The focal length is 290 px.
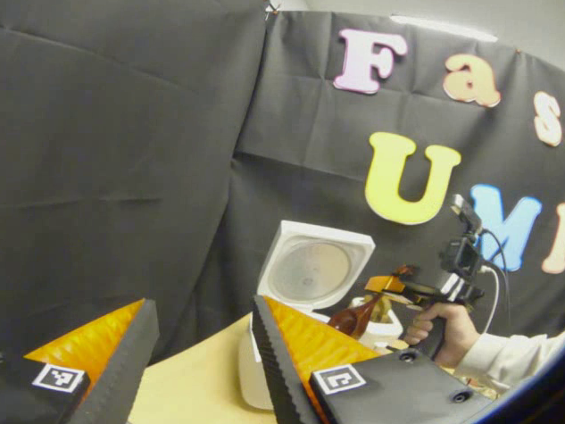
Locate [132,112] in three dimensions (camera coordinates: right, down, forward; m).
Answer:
(-0.399, -0.306, 0.647)

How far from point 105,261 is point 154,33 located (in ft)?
2.611

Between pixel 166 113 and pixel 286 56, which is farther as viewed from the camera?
pixel 286 56

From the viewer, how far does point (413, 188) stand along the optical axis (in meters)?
1.007

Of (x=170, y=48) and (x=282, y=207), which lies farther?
(x=282, y=207)

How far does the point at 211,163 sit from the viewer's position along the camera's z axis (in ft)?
3.436

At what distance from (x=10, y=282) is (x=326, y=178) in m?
1.107

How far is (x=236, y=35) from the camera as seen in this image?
0.974 metres

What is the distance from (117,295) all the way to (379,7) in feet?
11.919

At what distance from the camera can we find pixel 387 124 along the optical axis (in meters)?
1.039

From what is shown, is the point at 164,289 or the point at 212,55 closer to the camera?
the point at 212,55

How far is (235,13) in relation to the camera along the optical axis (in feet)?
3.028

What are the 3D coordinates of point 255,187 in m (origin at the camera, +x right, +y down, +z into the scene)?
(-0.109, -0.116, 1.168)

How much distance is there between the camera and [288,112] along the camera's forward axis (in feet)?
3.790

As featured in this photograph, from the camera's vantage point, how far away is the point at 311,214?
111.5 centimetres

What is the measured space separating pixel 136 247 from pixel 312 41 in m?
1.270

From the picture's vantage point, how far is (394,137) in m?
1.019
